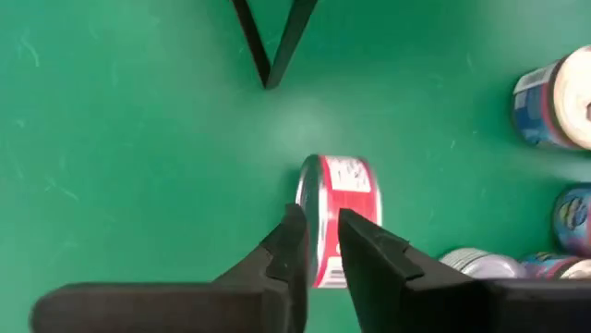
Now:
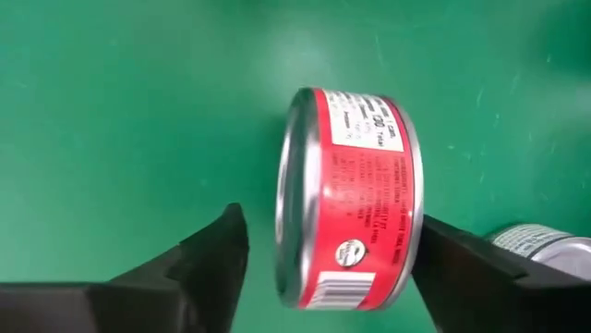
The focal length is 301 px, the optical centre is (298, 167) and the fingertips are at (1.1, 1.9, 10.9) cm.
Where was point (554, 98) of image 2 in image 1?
[481, 157]
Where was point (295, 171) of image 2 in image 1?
[311, 203]
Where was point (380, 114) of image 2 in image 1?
[358, 171]
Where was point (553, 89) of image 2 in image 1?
[480, 151]
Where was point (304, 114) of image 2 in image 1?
[315, 171]
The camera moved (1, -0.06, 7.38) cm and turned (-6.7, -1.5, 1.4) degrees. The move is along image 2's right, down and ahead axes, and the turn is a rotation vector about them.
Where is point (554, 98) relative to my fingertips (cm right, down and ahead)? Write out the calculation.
Same point in image 1: (481, 157)
Lens distortion: small
Without the rotation = (481, 157) rotated by (6.7, 1.5, -1.4) degrees = (493, 116)
Disparity in x = 493 - 554 = -61 px
Pixels from centre = 493 - 298 = 195 px
Depth = (focal length * move right - pixels from centre * move ahead) / disparity = (301 * 1 - 195 * 7.38) / (-61) = (301 - 1439.1) / (-61) = -1138.1 / (-61) = 18.7 cm
Right of the camera: about 16.1 cm
Down from the camera: about -4.3 cm
Offset = (right, down, depth) - fingertips = (16.1, -4.3, 18.7) - (1.1, 1.9, 10.9) = (15.0, -6.2, 7.8) cm
Between the fingers? no
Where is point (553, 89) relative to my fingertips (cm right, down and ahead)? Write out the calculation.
Same point in image 1: (480, 151)
Lens distortion: small
Without the rotation = (480, 151) rotated by (6.7, 1.5, -1.4) degrees = (493, 110)
Disparity in x = 493 - 553 = -60 px
Pixels from centre = 493 - 298 = 195 px
Depth = (focal length * move right - pixels from centre * move ahead) / disparity = (301 * 1 - 195 * 7.38) / (-60) = (301 - 1439.1) / (-60) = -1138.1 / (-60) = 19.0 cm
Right of the camera: about 16.3 cm
Down from the camera: about -5.0 cm
Offset = (right, down, depth) - fingertips = (16.3, -5.0, 19.0) - (1.1, 1.9, 10.9) = (15.2, -6.9, 8.1) cm
Between the fingers? no
